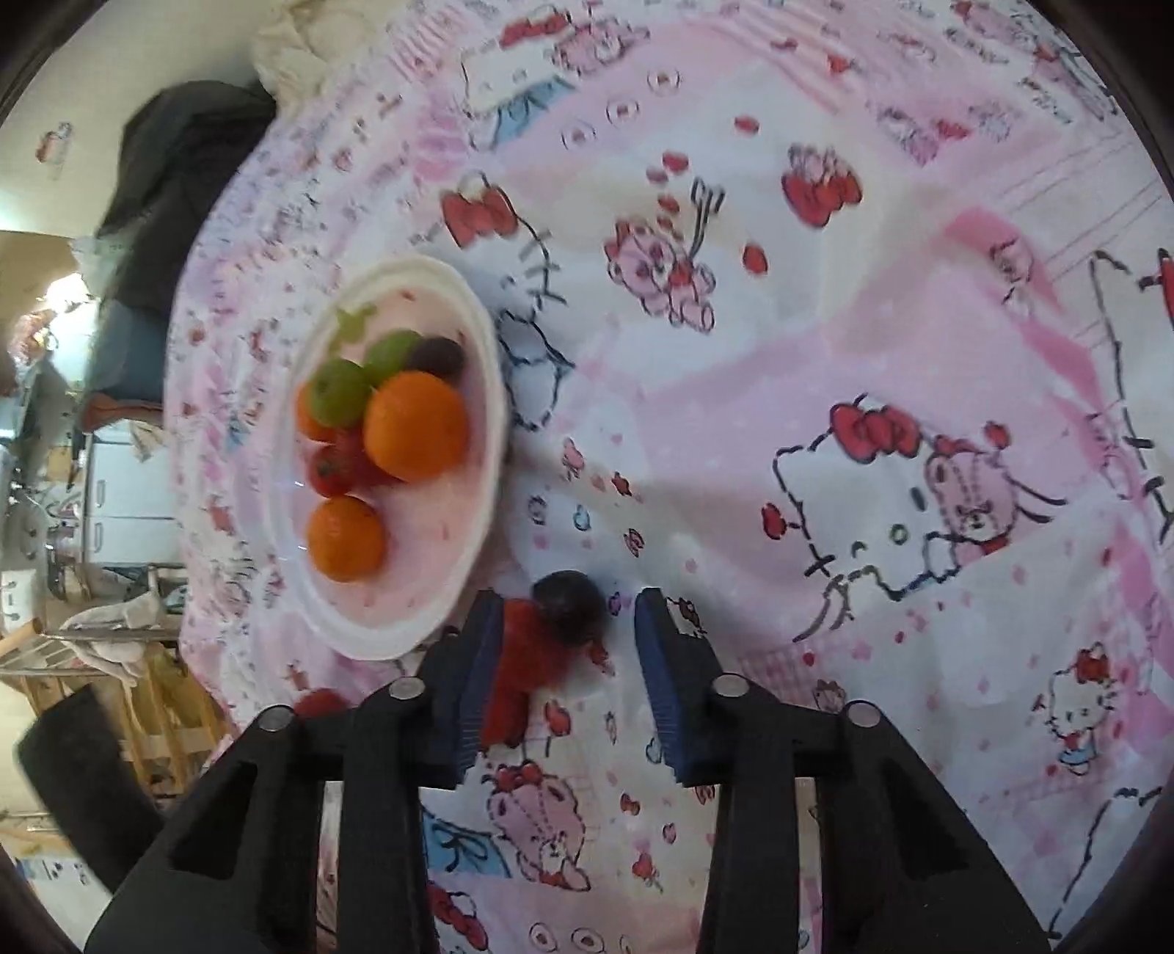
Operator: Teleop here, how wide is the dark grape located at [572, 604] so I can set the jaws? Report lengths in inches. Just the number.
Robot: 0.8
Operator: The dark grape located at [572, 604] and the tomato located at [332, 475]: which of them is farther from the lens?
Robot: tomato
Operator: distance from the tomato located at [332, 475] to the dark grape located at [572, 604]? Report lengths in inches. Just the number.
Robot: 5.6
